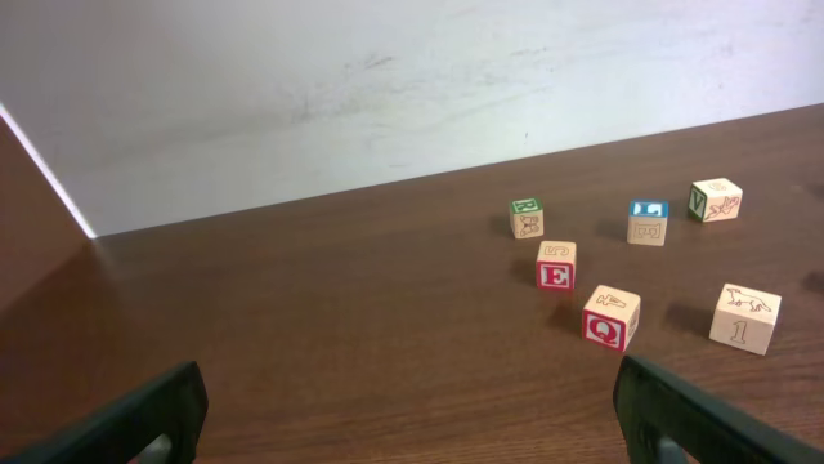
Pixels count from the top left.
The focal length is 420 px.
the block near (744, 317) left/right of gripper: right
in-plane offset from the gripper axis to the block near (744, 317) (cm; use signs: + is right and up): [21.2, -9.2]
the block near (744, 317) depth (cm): 26.3
